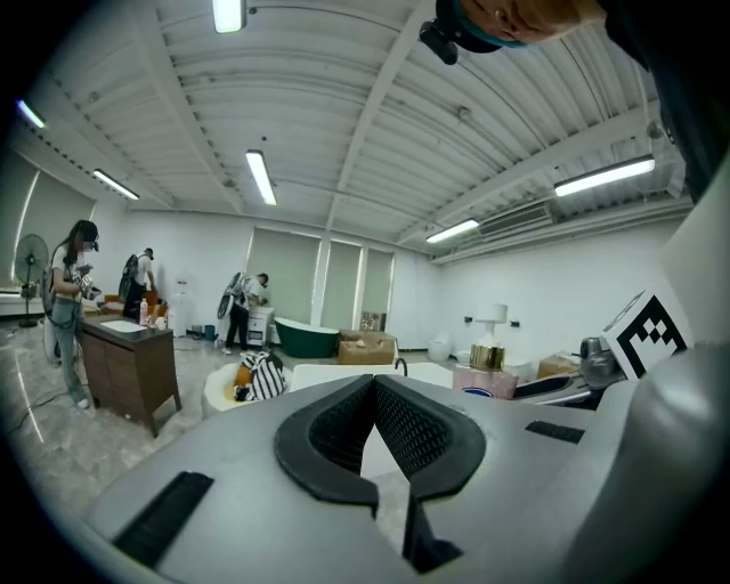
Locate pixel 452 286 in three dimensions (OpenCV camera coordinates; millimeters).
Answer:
(2117, -101, 4097)

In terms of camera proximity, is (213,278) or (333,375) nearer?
(333,375)

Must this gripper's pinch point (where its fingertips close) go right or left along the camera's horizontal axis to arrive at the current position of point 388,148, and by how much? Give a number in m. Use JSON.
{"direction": "right", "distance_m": 0.208}

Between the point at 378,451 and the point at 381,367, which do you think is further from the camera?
the point at 381,367

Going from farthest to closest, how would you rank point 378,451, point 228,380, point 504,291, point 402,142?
point 504,291 → point 402,142 → point 228,380 → point 378,451

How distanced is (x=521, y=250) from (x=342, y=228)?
3.531 meters

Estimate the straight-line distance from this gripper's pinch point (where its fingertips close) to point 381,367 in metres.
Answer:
1.585

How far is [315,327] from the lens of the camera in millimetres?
3249

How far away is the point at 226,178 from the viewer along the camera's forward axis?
170.4 cm

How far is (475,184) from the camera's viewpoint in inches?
71.64

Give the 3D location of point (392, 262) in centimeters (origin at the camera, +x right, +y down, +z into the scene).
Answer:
(60.1, -68.3, 413.7)

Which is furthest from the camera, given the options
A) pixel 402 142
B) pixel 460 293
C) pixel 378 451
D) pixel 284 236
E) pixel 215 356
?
pixel 460 293

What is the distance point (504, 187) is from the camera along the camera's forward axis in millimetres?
1495

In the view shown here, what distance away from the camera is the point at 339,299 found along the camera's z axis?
12.337ft

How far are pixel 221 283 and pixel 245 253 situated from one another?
0.786 metres

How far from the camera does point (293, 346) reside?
9.061 feet

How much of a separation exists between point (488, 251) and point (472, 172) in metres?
2.105

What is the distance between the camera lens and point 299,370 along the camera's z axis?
4.119 feet

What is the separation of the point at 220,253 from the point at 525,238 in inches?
219.33

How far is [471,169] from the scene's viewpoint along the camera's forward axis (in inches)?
62.61

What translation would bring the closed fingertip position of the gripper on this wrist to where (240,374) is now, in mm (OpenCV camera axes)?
(-1225, 745, 1212)

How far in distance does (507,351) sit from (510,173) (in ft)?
9.329

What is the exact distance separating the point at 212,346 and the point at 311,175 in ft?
10.620

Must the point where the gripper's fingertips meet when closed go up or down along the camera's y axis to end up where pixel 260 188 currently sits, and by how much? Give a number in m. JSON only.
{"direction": "up", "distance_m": 1.422}

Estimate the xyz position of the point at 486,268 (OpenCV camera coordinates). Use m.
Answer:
(2.493, -0.471, 3.213)

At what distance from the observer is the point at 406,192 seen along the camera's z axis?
2285 millimetres

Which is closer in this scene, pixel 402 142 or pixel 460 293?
pixel 402 142
